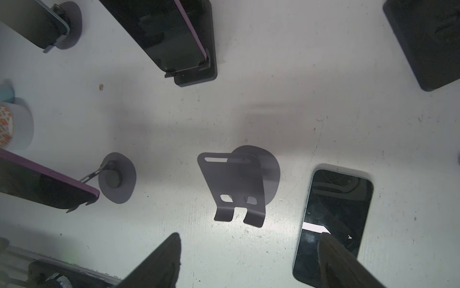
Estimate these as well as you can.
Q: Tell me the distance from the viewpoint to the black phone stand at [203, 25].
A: Around 24.1 cm.
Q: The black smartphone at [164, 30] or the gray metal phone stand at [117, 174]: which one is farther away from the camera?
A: The gray metal phone stand.
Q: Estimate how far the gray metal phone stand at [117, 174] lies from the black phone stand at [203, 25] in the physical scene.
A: Around 27.6 cm.
